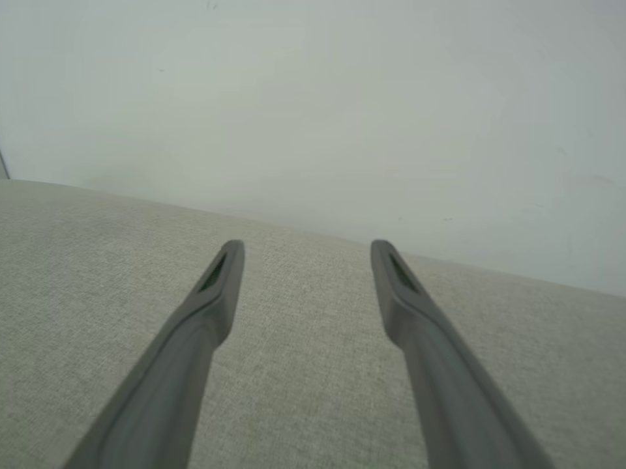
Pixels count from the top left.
**Question:** Find the distance between the point at (325,96) and the camera. Give it in centimeters. Roughly is fine.
**Answer:** Estimated at 46 centimetres.

**Question:** Say the depth of the point at (594,228). Give it in centimeters. Roughly is fine.
**Answer:** 42 centimetres or so.

**Question:** Work out whether the point at (482,348) or the point at (337,81) is the more distant one.
**Answer:** The point at (337,81) lies farther out.

**Question:** Checking: how far is the point at (214,438) from my camera right now? Give it in centimeters. Roughly is fine.
**Answer:** Its depth is about 14 centimetres.

**Question:** what's the real distance the point at (237,26) to the point at (325,96)
Give it in centimeters. Roughly is fine.
**Answer:** Somewhere around 17 centimetres.

**Question:** Need depth of the point at (237,26) from the camera. Give it in centimeters. Roughly is fine.
**Answer:** Its depth is about 45 centimetres.

**Question:** I'm wondering how far the point at (337,81) is from the point at (482,348). Give it in centimeters. Roughly is fine.
**Answer:** My estimate is 38 centimetres.

**Question:** distance from camera to the point at (48,365)? Give it in centimeters. Roughly is fine.
**Answer:** Approximately 17 centimetres.

